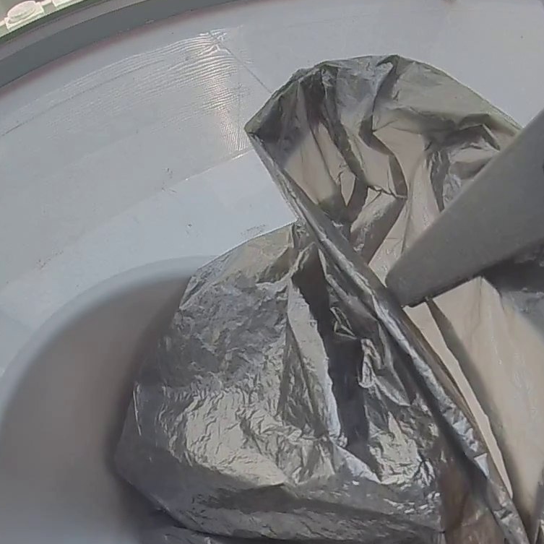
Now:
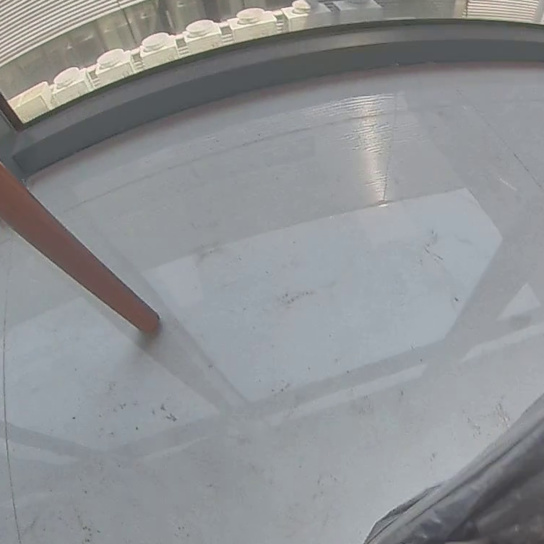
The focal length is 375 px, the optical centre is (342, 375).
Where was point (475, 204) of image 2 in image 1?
[212, 134]
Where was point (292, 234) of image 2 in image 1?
[43, 204]
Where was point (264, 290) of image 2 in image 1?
[22, 261]
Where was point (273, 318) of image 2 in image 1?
[31, 283]
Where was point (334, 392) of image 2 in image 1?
hidden
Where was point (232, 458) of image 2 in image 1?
hidden
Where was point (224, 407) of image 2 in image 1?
[1, 372]
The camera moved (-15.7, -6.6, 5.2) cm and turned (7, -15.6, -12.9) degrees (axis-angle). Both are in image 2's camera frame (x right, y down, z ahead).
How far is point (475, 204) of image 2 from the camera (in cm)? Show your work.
Same point in image 1: (212, 134)
Lens distortion: too large to triangulate
Estimated depth ≈ 47.2 cm
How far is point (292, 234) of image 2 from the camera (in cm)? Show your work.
Same point in image 1: (43, 204)
Lens distortion: too large to triangulate
Estimated depth ≈ 45.0 cm
